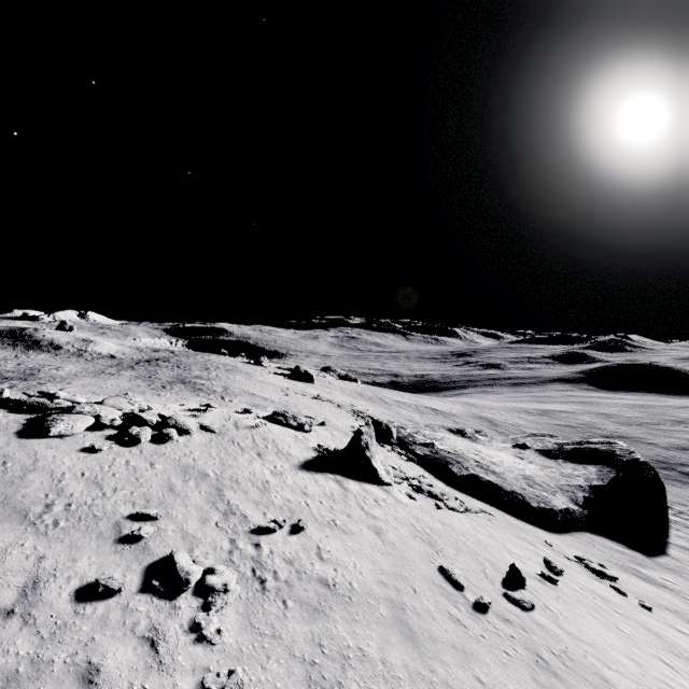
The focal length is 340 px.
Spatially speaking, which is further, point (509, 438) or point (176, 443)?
point (509, 438)

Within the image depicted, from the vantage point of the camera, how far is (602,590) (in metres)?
15.9

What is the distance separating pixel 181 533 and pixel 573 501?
29.1 metres

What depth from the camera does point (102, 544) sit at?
30.8 ft

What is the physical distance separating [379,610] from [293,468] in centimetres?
837

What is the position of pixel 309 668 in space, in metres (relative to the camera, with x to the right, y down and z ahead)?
(-0.79, 7.30, 7.78)

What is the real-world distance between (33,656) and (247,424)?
1501 cm

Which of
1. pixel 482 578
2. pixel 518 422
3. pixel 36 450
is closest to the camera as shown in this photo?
pixel 36 450

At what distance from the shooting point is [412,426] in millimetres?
46781

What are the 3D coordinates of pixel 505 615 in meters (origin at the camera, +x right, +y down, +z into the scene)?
(5.37, 9.03, 11.48)

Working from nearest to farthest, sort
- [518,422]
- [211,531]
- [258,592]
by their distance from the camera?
1. [258,592]
2. [211,531]
3. [518,422]

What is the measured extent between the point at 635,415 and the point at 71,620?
3770 inches

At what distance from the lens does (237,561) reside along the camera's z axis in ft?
33.7

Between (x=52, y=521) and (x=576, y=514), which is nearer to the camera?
(x=52, y=521)

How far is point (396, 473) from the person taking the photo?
2281 cm

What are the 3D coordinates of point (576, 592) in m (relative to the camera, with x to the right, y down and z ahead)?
(9.98, 10.68, 14.82)

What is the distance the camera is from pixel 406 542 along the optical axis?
14.1 metres

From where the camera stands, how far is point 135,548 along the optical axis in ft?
31.6

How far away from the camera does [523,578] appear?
13867 millimetres

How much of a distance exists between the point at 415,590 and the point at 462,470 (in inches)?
736

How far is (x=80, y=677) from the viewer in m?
6.39

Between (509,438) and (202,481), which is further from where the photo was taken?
(509,438)

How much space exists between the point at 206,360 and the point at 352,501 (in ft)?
190
